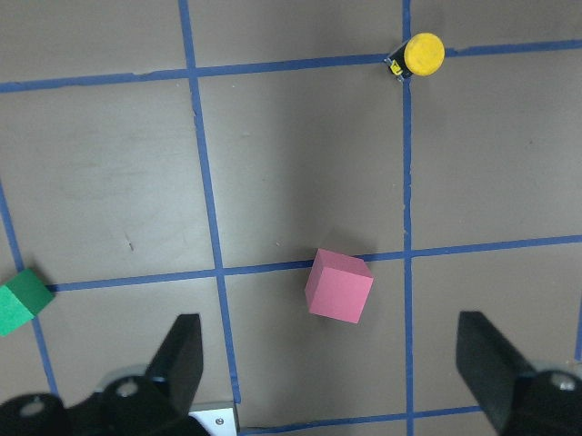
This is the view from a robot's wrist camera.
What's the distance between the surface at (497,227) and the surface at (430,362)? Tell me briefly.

Roughly 20.8 centimeters.

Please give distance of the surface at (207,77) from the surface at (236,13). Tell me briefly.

Somewhere around 7.3 centimeters.

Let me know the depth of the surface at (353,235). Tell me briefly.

Close to 52.8 centimeters.

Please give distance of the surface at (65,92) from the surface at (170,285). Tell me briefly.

Approximately 25.2 centimeters.

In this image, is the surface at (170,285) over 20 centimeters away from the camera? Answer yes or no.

yes

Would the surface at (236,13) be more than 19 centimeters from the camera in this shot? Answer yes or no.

yes

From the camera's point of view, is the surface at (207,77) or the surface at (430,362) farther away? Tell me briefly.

The farther one is the surface at (430,362).

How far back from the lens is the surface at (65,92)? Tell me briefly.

Its depth is about 46.2 centimeters.

